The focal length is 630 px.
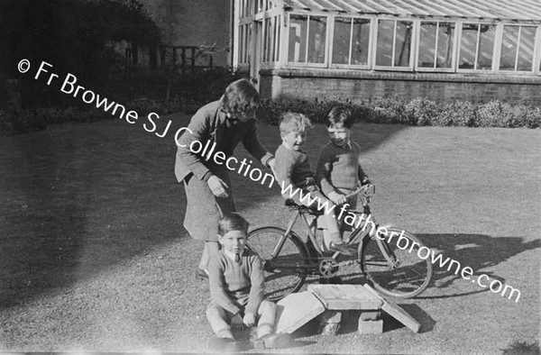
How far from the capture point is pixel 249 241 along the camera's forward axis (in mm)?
5008

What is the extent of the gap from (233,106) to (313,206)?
108 centimetres

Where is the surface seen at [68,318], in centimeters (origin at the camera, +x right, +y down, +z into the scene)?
(-138, 97, 434)

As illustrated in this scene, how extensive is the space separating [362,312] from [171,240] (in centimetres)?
280

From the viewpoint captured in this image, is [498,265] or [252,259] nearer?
[252,259]

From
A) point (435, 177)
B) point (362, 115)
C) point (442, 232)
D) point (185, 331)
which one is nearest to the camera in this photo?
point (185, 331)

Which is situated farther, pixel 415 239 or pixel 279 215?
pixel 279 215

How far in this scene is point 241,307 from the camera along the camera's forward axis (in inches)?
167

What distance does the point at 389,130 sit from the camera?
1551 centimetres

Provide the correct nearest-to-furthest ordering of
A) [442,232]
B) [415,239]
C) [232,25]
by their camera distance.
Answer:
[415,239]
[442,232]
[232,25]

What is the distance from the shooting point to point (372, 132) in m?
15.0

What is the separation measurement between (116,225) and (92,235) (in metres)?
0.47

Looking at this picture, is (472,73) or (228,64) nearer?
(472,73)

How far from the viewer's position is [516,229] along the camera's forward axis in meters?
7.41

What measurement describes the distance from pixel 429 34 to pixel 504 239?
43.5 feet

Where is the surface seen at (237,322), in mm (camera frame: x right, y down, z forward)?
(-215, 947, 4137)

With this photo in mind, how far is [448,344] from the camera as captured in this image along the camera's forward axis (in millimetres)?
4148

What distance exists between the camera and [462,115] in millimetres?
16891

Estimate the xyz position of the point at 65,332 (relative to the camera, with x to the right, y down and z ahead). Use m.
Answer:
(-1.33, 1.00, 4.10)

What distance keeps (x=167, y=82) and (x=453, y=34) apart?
29.2 ft

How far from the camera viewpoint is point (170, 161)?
1120 cm

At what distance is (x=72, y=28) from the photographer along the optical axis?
1591 cm

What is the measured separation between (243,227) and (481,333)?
1.80 meters
